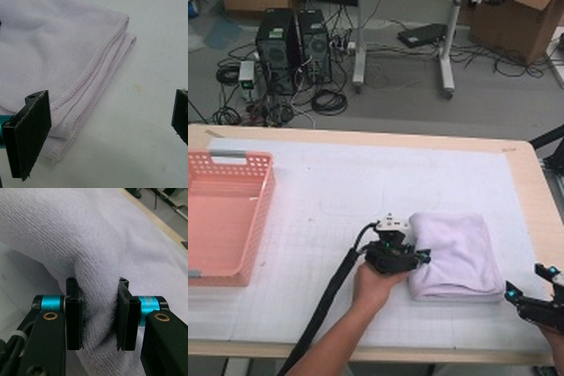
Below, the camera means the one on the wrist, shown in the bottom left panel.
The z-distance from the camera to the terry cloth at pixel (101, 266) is 8.6 cm.
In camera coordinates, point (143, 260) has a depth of 18.5 cm.
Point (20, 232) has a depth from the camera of 7.9 cm.
